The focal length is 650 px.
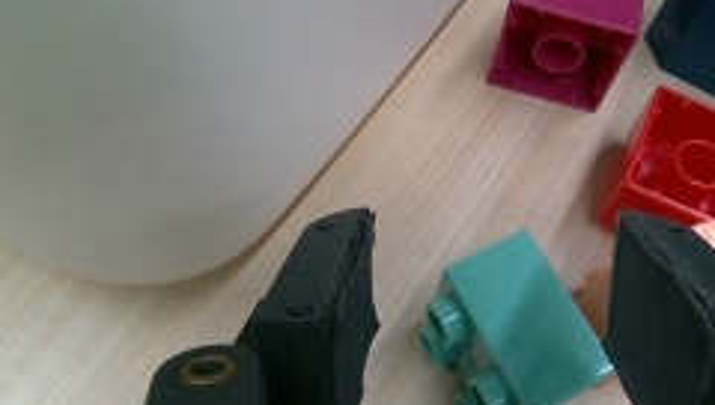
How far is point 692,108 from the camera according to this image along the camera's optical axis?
14.7cm

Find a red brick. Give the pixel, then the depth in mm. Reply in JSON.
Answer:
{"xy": [692, 162], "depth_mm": 146}

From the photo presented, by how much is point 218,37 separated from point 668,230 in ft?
0.225

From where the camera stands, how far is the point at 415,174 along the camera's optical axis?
0.164 m

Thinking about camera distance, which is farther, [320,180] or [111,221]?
[320,180]

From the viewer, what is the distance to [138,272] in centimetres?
13.1

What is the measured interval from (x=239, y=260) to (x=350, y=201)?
0.030 meters

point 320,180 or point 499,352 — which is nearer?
point 499,352

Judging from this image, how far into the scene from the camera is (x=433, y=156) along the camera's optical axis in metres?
0.167

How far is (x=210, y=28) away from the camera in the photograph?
89mm

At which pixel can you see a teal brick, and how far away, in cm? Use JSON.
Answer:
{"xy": [519, 329], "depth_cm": 11.2}

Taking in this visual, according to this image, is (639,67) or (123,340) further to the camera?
(639,67)

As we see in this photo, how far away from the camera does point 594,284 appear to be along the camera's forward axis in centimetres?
12.1

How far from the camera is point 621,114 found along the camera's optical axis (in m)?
0.174

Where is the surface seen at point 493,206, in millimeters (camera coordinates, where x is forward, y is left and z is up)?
(160, -34, -1)

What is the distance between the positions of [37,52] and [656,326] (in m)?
0.082

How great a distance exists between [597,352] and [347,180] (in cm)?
7.8

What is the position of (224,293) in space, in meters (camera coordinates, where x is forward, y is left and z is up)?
(0.150, 0.029, -0.021)

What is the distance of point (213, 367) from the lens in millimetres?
73
